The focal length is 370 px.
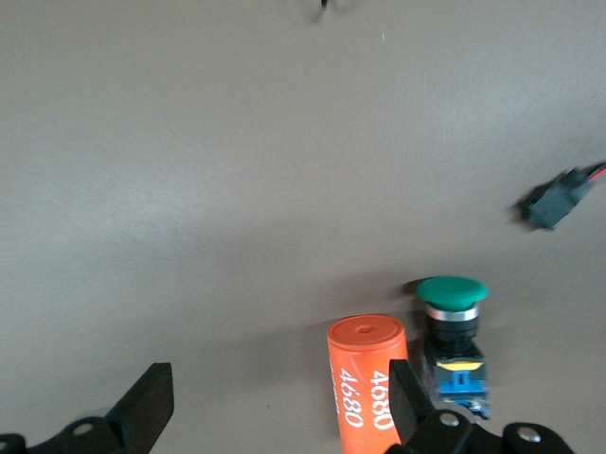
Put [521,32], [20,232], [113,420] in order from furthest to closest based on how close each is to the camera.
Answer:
[20,232] → [521,32] → [113,420]

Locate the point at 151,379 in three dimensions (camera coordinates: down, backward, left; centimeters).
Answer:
(5.4, -13.2, 5.6)

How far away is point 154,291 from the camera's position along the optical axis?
0.252 m

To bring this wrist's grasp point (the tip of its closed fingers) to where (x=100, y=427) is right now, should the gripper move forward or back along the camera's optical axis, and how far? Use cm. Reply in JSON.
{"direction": "back", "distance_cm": 6.0}

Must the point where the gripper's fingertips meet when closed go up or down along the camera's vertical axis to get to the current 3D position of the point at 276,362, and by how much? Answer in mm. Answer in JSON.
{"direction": "down", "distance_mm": 28}

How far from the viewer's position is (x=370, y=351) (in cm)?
20.3

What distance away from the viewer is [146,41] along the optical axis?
0.753 ft

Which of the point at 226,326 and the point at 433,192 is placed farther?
the point at 226,326

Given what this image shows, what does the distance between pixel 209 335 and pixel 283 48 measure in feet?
0.633

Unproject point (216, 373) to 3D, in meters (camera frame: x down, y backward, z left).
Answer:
(0.100, -0.256, 0.063)

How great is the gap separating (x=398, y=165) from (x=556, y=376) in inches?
6.69

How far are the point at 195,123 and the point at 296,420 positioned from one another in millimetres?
212

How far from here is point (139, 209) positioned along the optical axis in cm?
24.5

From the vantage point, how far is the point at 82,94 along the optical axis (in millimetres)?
238

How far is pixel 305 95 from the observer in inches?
8.84

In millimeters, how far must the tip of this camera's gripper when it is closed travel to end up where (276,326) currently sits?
84

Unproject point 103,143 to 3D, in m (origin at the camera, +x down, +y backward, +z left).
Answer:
(-0.058, -0.241, 0.134)

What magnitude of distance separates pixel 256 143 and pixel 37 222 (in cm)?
16.5

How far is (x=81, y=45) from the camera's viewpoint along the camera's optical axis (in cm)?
23.4

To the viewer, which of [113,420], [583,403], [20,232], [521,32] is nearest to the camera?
[113,420]

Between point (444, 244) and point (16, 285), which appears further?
point (16, 285)

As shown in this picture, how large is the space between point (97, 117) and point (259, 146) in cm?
11.1

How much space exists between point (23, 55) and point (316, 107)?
196 millimetres

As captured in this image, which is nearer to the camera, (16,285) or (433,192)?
(433,192)

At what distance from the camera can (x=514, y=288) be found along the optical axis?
0.750 ft

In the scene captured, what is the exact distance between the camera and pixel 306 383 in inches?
9.88

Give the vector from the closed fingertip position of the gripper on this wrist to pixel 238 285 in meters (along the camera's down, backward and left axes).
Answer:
(-0.026, -0.081, 0.035)
